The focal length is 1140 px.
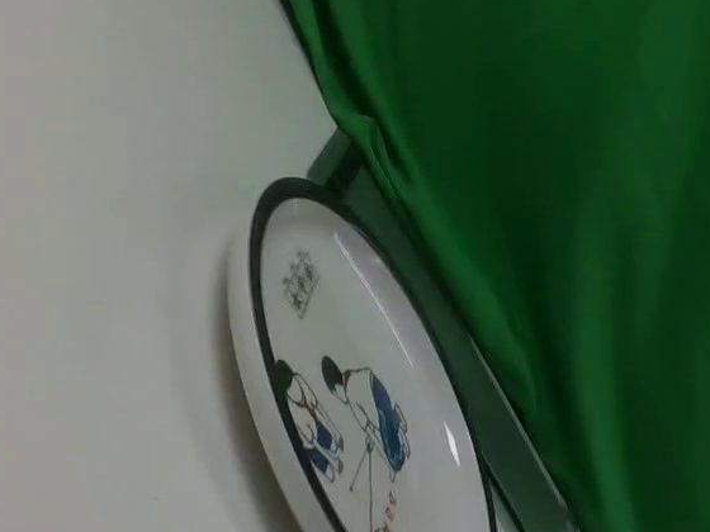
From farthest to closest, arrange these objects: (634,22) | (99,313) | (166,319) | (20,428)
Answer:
1. (634,22)
2. (166,319)
3. (99,313)
4. (20,428)

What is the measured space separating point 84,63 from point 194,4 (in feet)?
0.39

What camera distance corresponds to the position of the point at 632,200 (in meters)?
0.64

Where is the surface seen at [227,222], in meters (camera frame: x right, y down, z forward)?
(-0.047, -0.016, 0.447)

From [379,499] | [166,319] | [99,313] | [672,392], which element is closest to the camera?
[99,313]

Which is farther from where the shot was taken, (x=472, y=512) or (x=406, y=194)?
(x=406, y=194)

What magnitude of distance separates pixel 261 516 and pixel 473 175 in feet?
1.05

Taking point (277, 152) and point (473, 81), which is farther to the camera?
point (473, 81)

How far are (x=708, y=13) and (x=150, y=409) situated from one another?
0.40 meters

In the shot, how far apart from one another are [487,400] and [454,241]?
0.09 metres

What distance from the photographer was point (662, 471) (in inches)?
27.92

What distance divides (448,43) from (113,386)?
346 millimetres

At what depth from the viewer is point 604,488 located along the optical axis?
2.326 feet

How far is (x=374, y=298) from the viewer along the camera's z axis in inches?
20.22

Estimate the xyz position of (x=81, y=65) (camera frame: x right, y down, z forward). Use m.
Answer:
(-0.090, -0.067, 0.404)

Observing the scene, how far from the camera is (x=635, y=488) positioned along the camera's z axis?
2.345 ft

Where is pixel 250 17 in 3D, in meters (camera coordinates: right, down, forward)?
(-0.049, -0.120, 0.571)

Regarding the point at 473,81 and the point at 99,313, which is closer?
the point at 99,313

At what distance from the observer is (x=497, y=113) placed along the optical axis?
63.2 cm

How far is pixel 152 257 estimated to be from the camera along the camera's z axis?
38.5 centimetres

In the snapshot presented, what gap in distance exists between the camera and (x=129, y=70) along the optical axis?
43.3 centimetres

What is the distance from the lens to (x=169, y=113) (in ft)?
1.46

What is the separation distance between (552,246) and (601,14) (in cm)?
13.5
